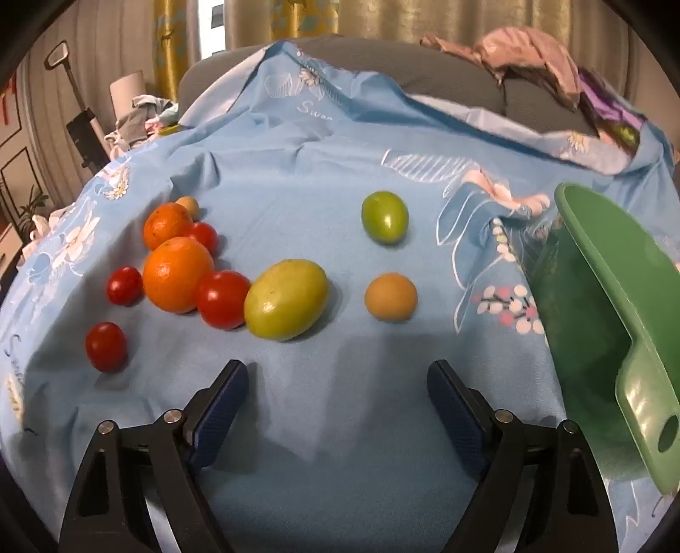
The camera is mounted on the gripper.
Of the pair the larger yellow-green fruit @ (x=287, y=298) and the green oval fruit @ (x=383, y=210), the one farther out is the green oval fruit.
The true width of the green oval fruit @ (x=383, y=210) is 3.2cm.
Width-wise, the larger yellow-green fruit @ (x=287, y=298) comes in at 4.6cm.
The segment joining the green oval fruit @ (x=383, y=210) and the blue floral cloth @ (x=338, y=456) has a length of 14.4cm.
